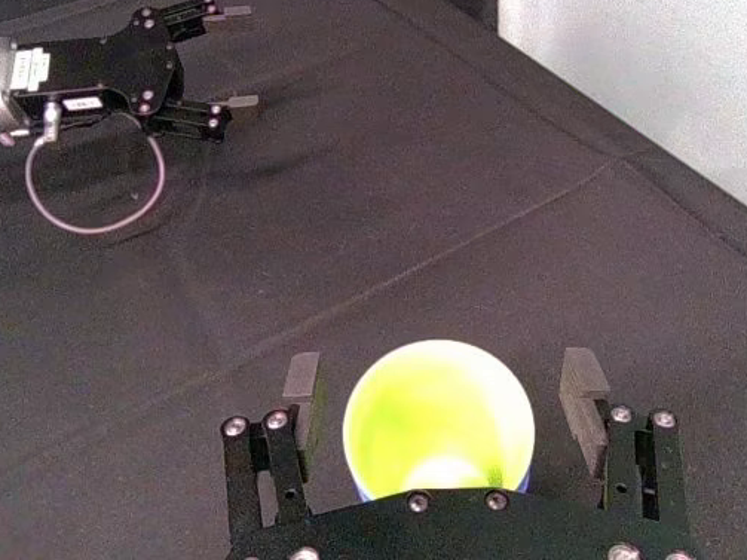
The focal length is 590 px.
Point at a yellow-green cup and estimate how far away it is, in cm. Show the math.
Location: (437, 418)
Edges: (343, 423), (530, 411)
Span in the image = sqrt((530 - 343)^2 + (423 - 411)^2) = 187 px
Real span: about 6.8 cm
Depth = focal length * real span / span in the image = 590 * 6.8 / 187 = 21.5 cm
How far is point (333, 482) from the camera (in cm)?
28.6
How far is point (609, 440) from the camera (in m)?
0.150
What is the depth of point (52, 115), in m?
0.358
